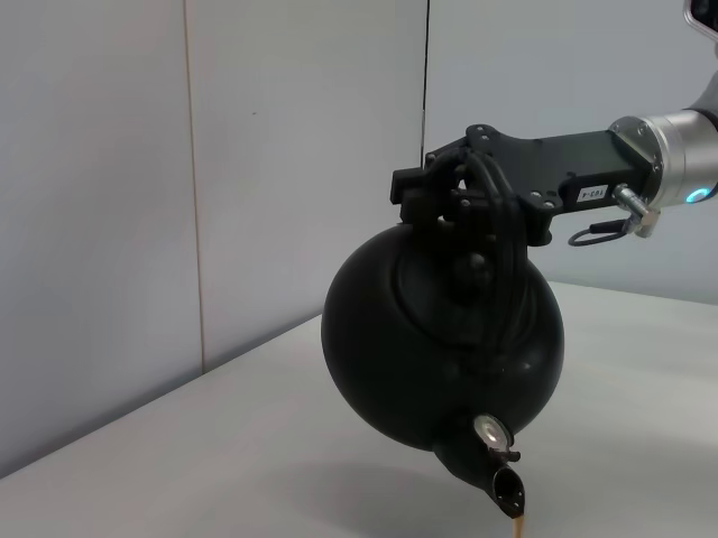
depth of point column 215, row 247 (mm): 590
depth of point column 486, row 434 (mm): 294
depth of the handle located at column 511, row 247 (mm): 299
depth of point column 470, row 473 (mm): 290
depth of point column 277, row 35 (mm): 617
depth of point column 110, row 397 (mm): 518
